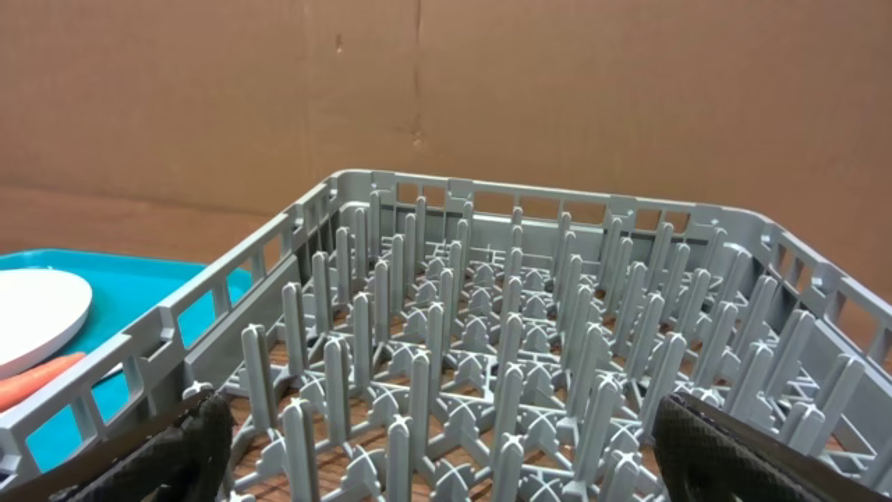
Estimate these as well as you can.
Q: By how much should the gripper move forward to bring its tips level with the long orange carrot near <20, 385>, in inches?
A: About 6.7 in
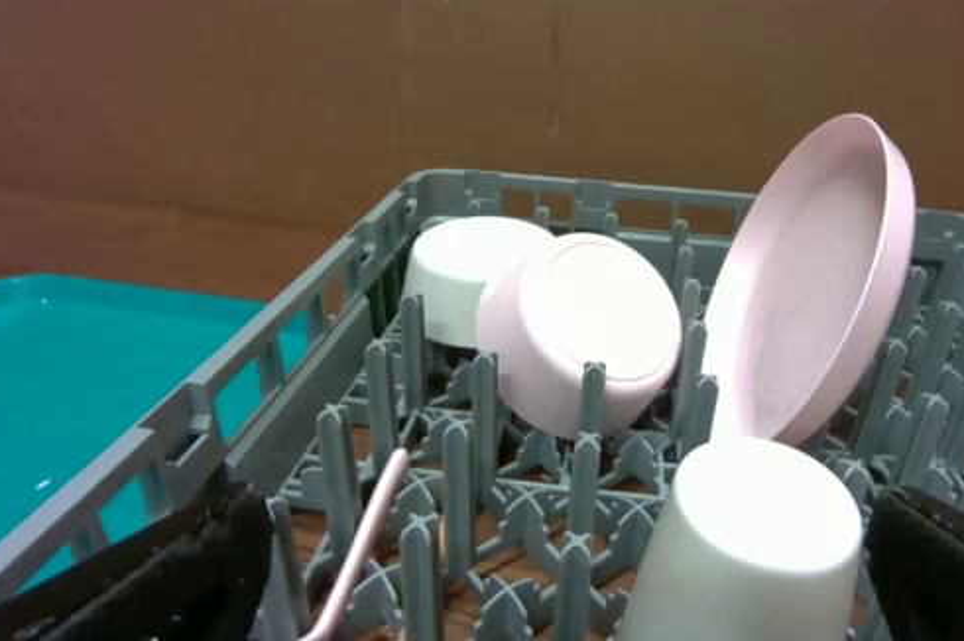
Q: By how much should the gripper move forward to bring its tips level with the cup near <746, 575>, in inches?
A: About 2.2 in
